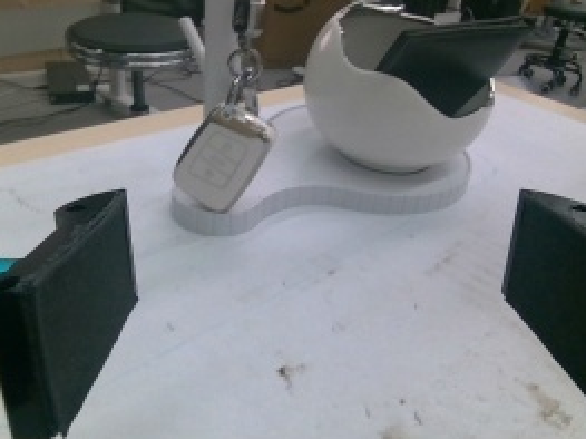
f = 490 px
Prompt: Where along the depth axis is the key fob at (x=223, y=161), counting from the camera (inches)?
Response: 10.5 in.

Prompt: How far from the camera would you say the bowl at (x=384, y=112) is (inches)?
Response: 11.9 in.

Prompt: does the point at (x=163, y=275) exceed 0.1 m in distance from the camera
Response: Yes.

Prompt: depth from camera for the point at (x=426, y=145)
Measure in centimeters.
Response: 31.9 cm.

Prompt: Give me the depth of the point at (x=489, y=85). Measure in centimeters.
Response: 34.0 cm.

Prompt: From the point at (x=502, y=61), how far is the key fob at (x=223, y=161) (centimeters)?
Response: 19.7 cm.

